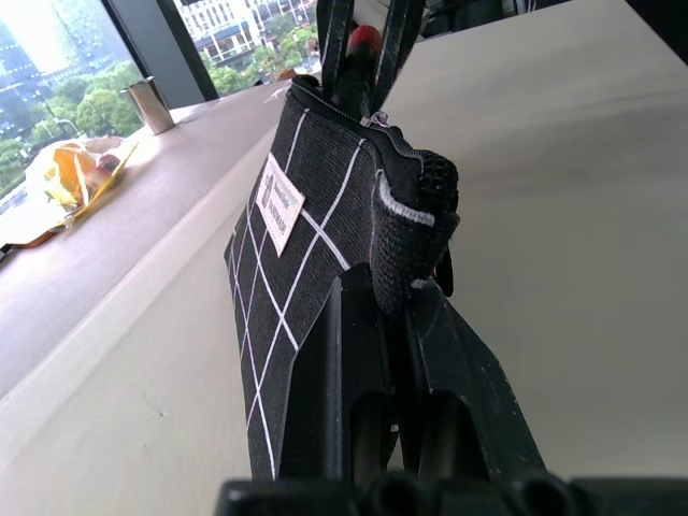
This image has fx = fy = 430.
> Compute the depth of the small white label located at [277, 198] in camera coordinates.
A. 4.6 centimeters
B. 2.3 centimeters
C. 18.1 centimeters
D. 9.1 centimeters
C. 18.1 centimeters
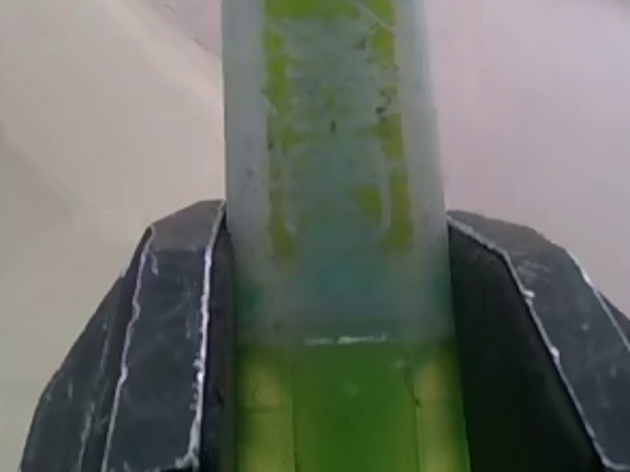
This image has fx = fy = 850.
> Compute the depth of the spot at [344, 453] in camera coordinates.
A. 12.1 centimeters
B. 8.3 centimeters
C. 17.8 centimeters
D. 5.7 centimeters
B. 8.3 centimeters
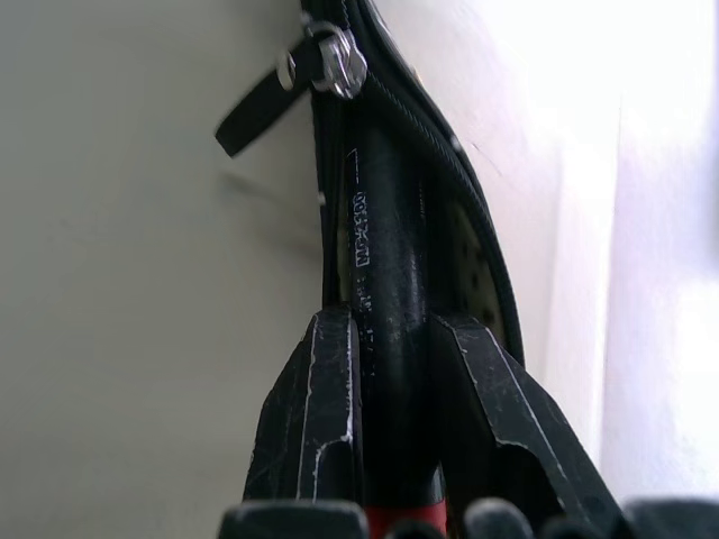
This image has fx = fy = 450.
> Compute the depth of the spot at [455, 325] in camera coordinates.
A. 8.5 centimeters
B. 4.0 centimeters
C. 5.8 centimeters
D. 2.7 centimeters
A. 8.5 centimeters
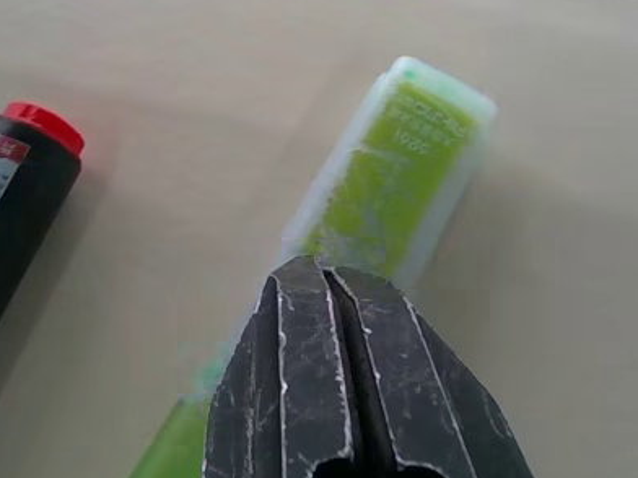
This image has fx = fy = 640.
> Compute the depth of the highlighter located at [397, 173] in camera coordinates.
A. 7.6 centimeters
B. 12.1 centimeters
B. 12.1 centimeters
